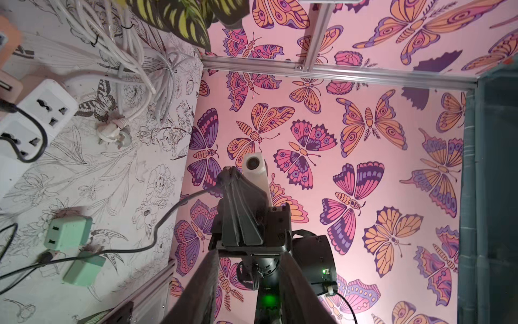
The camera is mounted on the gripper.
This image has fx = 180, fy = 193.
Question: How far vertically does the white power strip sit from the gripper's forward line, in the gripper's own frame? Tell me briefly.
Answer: It's 1.7 inches up.

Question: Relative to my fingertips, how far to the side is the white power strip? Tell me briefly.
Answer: 10.0 inches left or so.

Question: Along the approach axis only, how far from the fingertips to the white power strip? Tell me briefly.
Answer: Looks like 6.7 inches.

